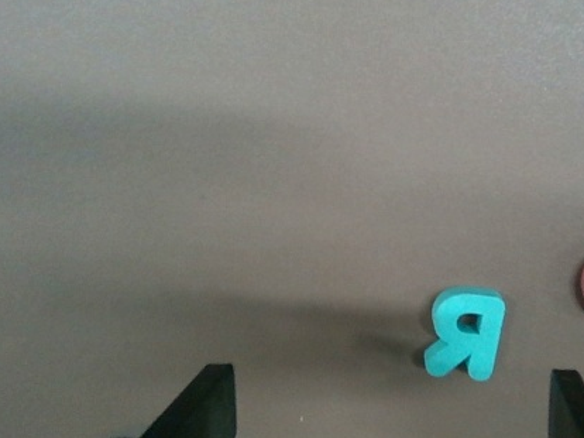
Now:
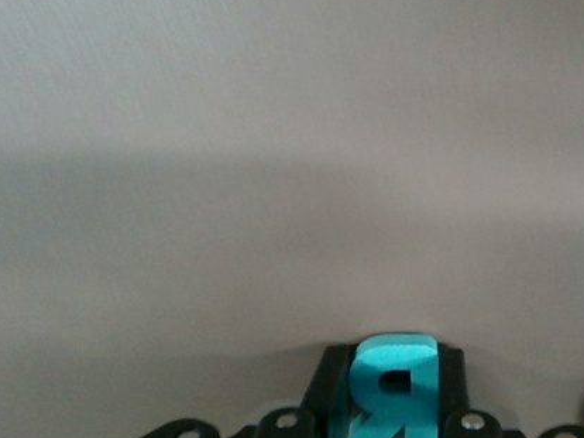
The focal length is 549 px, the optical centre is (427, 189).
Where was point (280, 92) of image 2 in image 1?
out of view
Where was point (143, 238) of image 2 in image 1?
[234, 113]
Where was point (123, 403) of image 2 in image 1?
[211, 247]
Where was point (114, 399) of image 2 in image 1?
[204, 244]
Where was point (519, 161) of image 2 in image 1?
[541, 70]
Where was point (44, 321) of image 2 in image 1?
[151, 177]
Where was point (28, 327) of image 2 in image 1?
[138, 180]
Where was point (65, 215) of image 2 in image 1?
[172, 90]
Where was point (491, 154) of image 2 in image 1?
[519, 62]
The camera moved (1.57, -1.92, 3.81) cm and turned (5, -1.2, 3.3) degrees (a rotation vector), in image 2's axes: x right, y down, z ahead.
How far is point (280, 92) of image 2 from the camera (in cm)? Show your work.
Same point in image 1: out of view, so can't triangulate
Depth ≈ 14.7 cm
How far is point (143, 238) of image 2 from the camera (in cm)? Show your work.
Same point in image 1: (234, 113)
Lens distortion: small
With the camera's turn undone = (234, 113) rotated by (-5, 1.2, -3.3) degrees = (246, 172)
Parallax in x = 246 - 143 = 103 px
Pixels from centre = 246 - 427 = -181 px
Depth = (focal length * move right - pixels from centre * move ahead) / parallax = (549 * 1.57 - (-181) * 3.81) / 103 = (861.93 - (-689.61)) / 103 = 1551.54 / 103 = 15.1 cm
